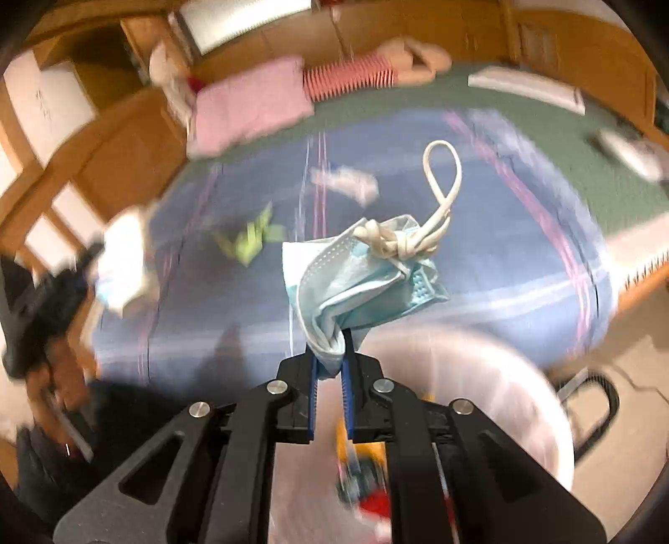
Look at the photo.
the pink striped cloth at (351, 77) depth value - 863 millimetres.
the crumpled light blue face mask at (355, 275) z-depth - 112 millimetres.
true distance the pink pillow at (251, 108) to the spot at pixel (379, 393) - 1052 millimetres.
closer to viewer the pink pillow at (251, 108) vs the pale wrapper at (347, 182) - The pale wrapper.
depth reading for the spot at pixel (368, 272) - 113 millimetres.
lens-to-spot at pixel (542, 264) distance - 241 millimetres.
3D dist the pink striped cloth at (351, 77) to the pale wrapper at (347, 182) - 778 millimetres.
